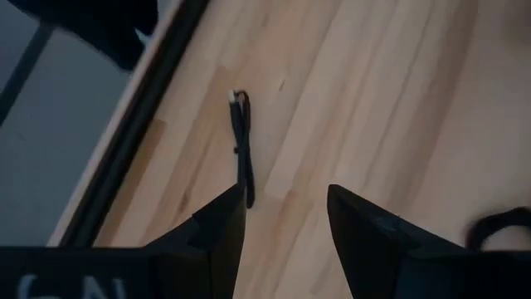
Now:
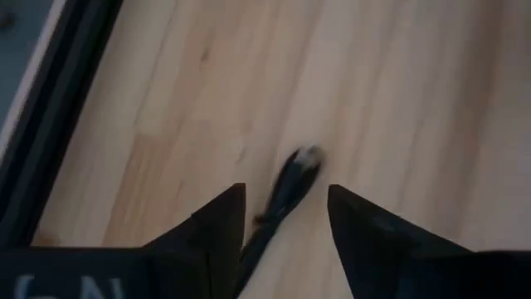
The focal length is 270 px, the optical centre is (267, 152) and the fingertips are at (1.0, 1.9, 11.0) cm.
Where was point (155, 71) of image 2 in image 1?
[233, 28]
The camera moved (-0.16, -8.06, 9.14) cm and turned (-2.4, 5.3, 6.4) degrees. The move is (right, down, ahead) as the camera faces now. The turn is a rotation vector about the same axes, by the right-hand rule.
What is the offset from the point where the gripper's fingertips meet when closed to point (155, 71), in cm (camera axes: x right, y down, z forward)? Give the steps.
Same point in image 1: (233, 28)
Lens distortion: small
Corrected for the turn = (233, 28) rotated by (2.4, -5.3, -6.4) degrees = (191, 18)
Parallax in y = 18 − 71 = -53 px
Pixels from centre = 18 − 152 = -134 px
Depth = (focal length × move down − pixels from centre × move ahead) ÷ parallax = (270 × (-8.06) − (-134) × 9.14) ÷ (-53) = (-2176.2 − (-1224.76)) ÷ (-53) = -951.44 ÷ (-53) = 18.0 cm
Right of the camera = (x − centre x) × depth ÷ focal length = (155 − 267) × 18.0 ÷ 270 = -7.5 cm
Down from the camera = (y − centre y) × depth ÷ focal length = (71 − 152) × 18.0 ÷ 270 = -5.4 cm
Offset = (right, down, depth) − fingertips = (-7.5, -5.4, 18.0) − (1.0, 1.9, 11.0) = (-8.5, -7.3, 7.0) cm
Between the fingers? no
